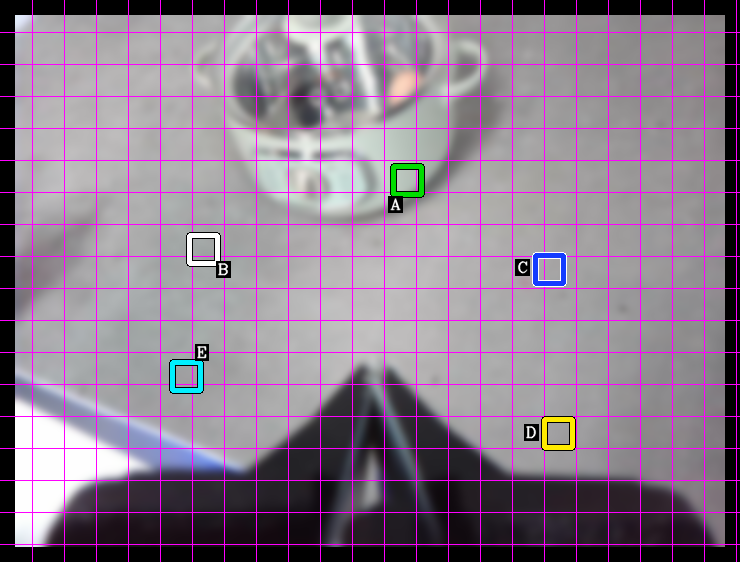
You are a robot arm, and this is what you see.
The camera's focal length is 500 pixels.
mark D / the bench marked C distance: 15.8cm.
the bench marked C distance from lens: 49.0cm.
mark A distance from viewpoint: 50.8cm.
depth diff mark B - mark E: 7.6cm.
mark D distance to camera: 41.4cm.
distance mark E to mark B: 15.0cm.
